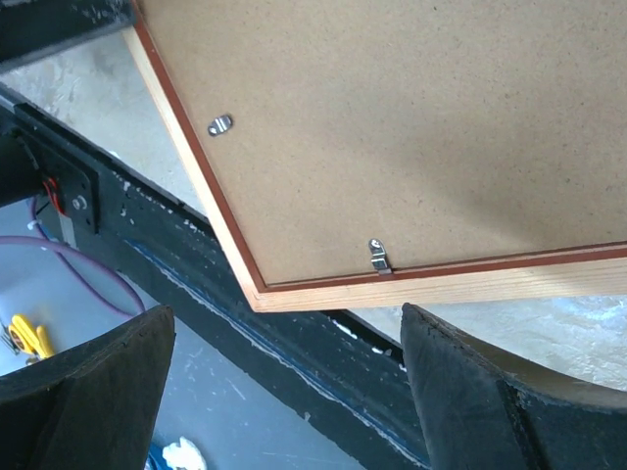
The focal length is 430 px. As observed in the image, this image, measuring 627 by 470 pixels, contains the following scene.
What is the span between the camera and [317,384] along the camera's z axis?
0.31 metres

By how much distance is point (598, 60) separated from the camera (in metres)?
0.14

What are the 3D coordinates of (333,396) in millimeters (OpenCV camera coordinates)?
(14, 115, 302)

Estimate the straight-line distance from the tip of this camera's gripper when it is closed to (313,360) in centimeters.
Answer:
16.4

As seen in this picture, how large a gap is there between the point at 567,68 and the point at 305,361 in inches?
9.25

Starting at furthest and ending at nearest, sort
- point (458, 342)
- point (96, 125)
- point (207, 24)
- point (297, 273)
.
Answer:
1. point (96, 125)
2. point (297, 273)
3. point (207, 24)
4. point (458, 342)

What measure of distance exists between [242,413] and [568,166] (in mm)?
338

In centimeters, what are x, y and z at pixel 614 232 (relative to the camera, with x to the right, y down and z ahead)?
(11.0, -0.1, 16.0)

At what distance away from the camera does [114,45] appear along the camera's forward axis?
0.895 feet

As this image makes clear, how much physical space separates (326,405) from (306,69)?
23.1 centimetres

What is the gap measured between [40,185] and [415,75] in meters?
0.38

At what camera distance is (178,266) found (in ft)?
1.14

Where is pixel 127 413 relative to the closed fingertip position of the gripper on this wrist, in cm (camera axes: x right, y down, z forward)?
(-3.7, 1.7, -4.4)

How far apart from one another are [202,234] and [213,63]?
129 millimetres

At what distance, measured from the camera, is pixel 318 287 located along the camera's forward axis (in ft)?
0.78

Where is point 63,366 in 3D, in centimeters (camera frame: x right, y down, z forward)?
(-5.2, 2.7, 8.5)

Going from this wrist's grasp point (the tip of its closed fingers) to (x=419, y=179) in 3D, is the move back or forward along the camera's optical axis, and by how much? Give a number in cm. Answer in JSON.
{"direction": "forward", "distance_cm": 4.5}

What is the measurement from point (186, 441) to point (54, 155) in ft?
1.16

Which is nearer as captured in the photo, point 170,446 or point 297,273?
point 297,273

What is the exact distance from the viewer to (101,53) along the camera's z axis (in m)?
0.28

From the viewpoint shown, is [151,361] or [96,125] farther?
[96,125]

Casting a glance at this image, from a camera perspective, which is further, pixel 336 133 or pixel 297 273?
pixel 297 273

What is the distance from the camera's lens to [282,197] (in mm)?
241

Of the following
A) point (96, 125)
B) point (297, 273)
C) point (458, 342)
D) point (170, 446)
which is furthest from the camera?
point (170, 446)

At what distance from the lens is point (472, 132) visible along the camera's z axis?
17.2 centimetres

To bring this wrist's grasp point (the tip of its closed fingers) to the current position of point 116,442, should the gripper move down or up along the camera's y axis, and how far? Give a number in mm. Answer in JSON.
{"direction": "down", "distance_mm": 21}

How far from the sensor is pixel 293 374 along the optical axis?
0.32 metres
